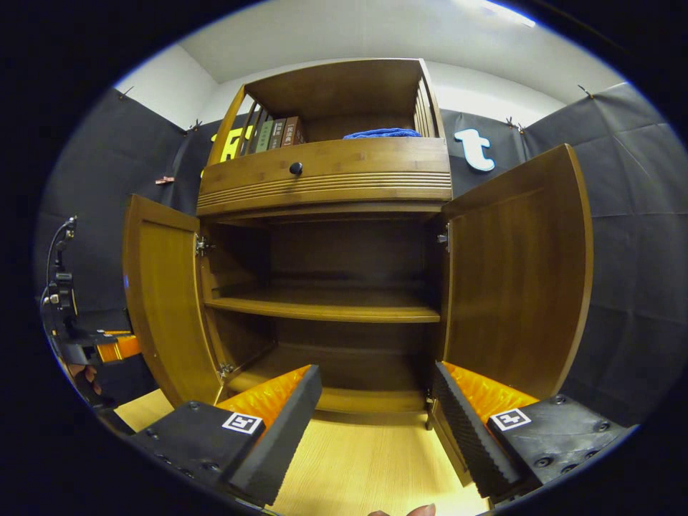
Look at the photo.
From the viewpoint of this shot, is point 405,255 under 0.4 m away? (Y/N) N
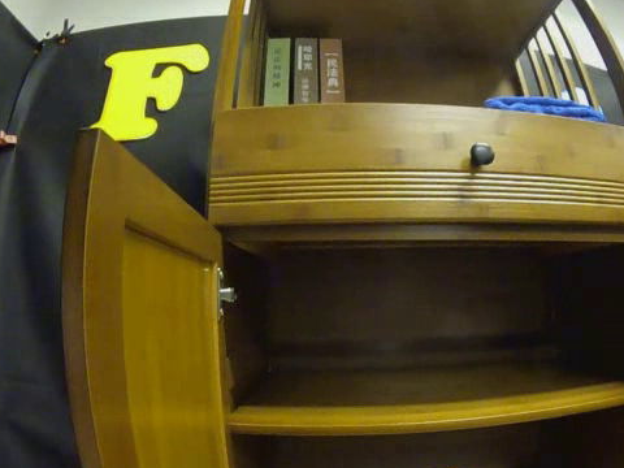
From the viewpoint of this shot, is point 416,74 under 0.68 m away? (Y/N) N
